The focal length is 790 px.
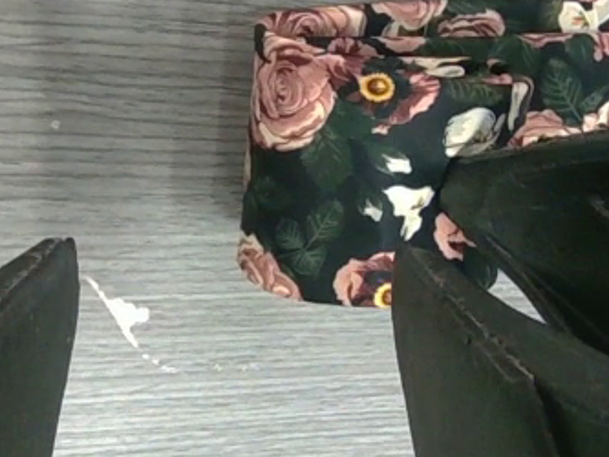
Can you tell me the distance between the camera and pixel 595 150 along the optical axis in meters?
0.139

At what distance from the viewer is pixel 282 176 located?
0.165 metres

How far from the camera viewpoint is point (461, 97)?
0.159 meters

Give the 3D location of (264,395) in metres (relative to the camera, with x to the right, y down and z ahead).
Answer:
(-0.012, 0.047, 0.226)

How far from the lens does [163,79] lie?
184 mm

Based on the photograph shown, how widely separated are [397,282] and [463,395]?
4.2cm

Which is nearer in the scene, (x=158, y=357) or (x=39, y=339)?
(x=39, y=339)

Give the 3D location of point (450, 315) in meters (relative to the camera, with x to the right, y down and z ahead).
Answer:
(0.019, 0.011, 0.110)

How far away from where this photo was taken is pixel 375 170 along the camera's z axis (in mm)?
160

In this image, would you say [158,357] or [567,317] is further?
[158,357]

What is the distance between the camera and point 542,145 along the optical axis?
5.85 inches

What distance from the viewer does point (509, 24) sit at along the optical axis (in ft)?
0.662

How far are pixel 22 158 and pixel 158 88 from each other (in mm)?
36

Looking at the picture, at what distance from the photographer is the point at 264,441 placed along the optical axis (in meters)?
0.232

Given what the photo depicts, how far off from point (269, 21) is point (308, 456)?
128 millimetres

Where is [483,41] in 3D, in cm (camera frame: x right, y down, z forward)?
(4.4, -4.7, 19.7)

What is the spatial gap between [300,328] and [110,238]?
0.060 meters

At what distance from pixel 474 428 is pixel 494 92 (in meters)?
0.083

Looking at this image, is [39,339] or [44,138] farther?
[44,138]

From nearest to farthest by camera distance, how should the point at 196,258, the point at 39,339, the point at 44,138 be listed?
1. the point at 39,339
2. the point at 44,138
3. the point at 196,258

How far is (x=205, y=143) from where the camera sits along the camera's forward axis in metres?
0.193

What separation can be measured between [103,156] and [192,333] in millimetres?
55

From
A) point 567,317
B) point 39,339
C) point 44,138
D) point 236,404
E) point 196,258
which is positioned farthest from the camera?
point 236,404
